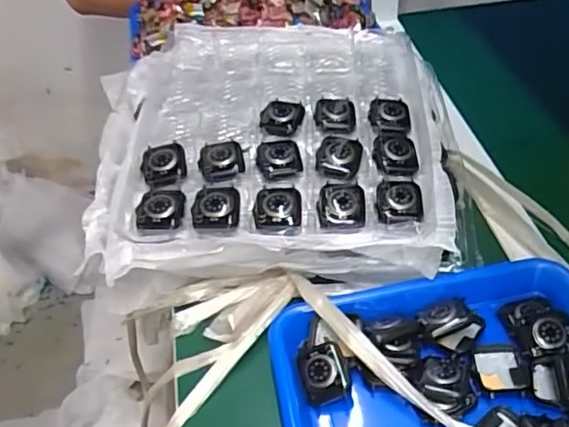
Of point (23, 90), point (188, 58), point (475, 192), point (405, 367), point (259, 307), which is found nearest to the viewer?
point (405, 367)

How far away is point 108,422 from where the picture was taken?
3.877 ft

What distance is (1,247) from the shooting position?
140.3cm

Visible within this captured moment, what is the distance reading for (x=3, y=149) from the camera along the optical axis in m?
1.344

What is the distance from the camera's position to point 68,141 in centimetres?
164.9

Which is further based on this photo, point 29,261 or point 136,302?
point 29,261

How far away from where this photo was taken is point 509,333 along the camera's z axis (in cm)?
42.0

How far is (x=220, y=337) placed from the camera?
44.9 cm

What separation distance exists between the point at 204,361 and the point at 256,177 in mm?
161

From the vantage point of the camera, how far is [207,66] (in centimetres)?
63.8

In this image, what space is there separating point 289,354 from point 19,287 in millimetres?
1260

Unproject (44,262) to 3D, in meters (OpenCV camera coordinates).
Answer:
(-0.605, 0.135, 1.475)

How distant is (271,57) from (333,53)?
65 millimetres

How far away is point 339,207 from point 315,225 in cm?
2.6

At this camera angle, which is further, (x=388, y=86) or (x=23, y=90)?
(x=23, y=90)

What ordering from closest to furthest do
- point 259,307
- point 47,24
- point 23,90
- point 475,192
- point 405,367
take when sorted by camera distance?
point 405,367, point 259,307, point 475,192, point 47,24, point 23,90

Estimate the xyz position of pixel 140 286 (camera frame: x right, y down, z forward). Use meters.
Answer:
(-0.121, 0.065, 0.487)

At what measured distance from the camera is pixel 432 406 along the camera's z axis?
0.367m

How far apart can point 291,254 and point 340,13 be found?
445mm

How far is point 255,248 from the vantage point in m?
0.451

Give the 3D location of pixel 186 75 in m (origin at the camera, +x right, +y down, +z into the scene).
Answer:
(-0.099, -0.138, 0.624)

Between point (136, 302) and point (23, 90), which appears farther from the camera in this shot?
point (23, 90)

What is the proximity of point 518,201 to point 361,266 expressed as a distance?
0.162 meters
